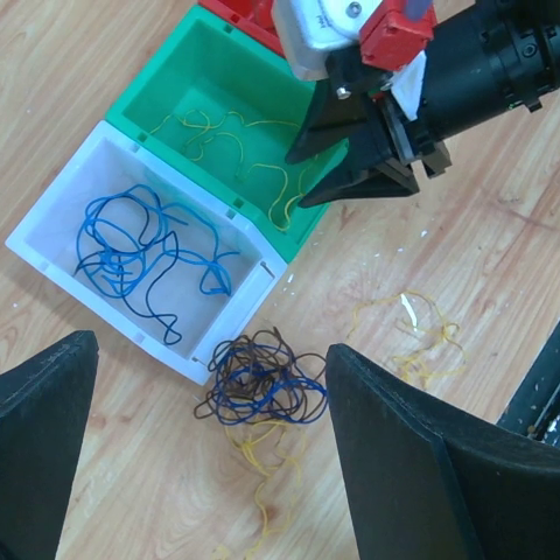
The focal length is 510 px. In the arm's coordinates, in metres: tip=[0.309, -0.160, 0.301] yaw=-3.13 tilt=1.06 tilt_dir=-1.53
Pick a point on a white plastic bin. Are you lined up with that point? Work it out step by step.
White plastic bin: at (111, 163)
Going straight down, the gripper lands at: (228, 369)
Gap right in the picture ~ -0.100 m
Gap up in the picture ~ 0.166 m
Picture right, in the arm's axes = (cos(yaw), sin(yaw)) = (cos(-3.13), sin(-3.13)) = (-1.000, -0.012)
Picture up, in the arm's axes = (-sin(yaw), cos(yaw)) = (0.012, -1.000)
Move = gap right * picture right + gap up * picture up = -0.100 * (-1.000, -0.012) + 0.166 * (0.012, -1.000) = (0.102, -0.165) m
Goal = tip + move = (0.309, -0.160) + (0.102, -0.165) = (0.411, -0.325) m
Distance to move = sqrt(0.102**2 + (-0.165)**2) = 0.194 m
Lined up (within 0.02 m)? 0.194 >= 0.02, so no
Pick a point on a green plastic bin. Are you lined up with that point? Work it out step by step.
Green plastic bin: at (215, 78)
Going straight down, the gripper lands at: (228, 369)
Gap right in the picture ~ -0.017 m
Gap up in the picture ~ 0.263 m
Picture right, in the arm's axes = (cos(yaw), sin(yaw)) = (cos(-3.13), sin(-3.13)) = (-1.000, -0.012)
Picture up, in the arm's axes = (-sin(yaw), cos(yaw)) = (0.012, -1.000)
Move = gap right * picture right + gap up * picture up = -0.017 * (-1.000, -0.012) + 0.263 * (0.012, -1.000) = (0.020, -0.263) m
Goal = tip + move = (0.309, -0.160) + (0.020, -0.263) = (0.329, -0.423) m
Distance to move = sqrt(0.020**2 + (-0.263)**2) = 0.264 m
Lined up (within 0.02 m)? 0.264 >= 0.02, so no
